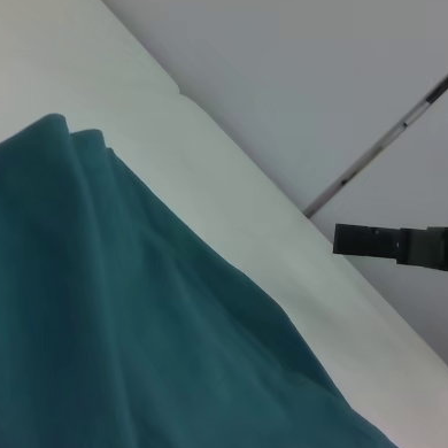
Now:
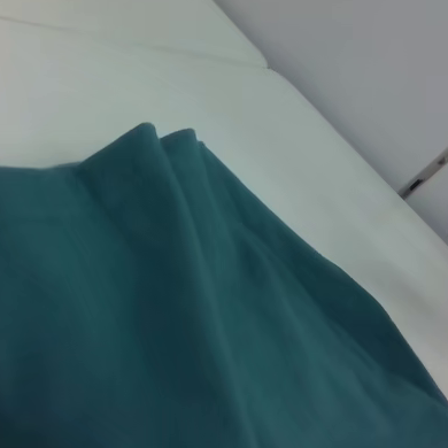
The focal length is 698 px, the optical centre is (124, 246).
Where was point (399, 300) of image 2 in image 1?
[303, 309]
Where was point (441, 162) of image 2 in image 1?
[344, 182]
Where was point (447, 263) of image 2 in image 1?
[349, 278]
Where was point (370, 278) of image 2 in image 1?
[276, 289]
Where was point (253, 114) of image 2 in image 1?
[166, 134]
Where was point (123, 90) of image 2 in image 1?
[36, 103]
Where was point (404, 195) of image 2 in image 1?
[309, 214]
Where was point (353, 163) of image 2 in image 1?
[261, 184]
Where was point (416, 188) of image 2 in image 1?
[320, 208]
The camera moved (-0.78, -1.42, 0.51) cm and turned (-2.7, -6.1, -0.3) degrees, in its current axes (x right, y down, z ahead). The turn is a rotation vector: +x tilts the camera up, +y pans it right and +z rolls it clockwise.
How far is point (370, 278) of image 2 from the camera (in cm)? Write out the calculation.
Match in image 1: (276, 289)
Lens distortion: small
Corrected for the turn = (276, 289) rotated by (2.7, 6.1, 0.3) degrees = (355, 258)
Parallax in y = 258 - 278 = -20 px
Pixels from centre = 258 - 246 = 12 px
Depth = (focal length × move down - pixels from centre × move ahead) / parallax = (698 × (-1.42) - 12 × 0.51) / (-20) = (-991.16 - 6.12) / (-20) = -997.28 / (-20) = 49.9 cm
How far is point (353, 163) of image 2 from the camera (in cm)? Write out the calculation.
Match in image 1: (261, 184)
Lens distortion: small
Corrected for the turn = (261, 184) rotated by (2.7, 6.1, 0.3) degrees = (342, 149)
Parallax in y = 149 - 163 = -14 px
Pixels from centre = 149 - 246 = -97 px
Depth = (focal length × move down - pixels from centre × move ahead) / parallax = (698 × (-1.42) - (-97) × 0.51) / (-14) = (-991.16 - (-49.47)) / (-14) = -941.69 / (-14) = 67.3 cm
